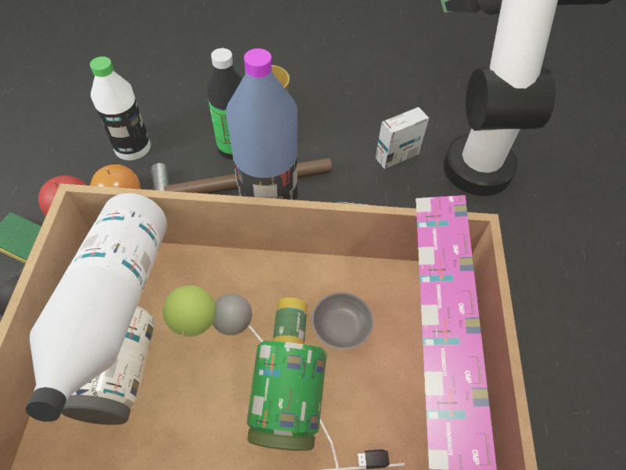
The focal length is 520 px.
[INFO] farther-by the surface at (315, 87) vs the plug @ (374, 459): 382 mm.
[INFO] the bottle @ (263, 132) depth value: 618 mm.
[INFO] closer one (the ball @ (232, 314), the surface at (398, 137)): The ball @ (232, 314).
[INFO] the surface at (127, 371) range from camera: 623 mm.
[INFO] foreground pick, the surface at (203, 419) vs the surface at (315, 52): The surface at (203, 419).
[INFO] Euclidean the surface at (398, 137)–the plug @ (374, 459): 486 mm.
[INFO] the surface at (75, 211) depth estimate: 740 mm.
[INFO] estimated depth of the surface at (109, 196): 712 mm.
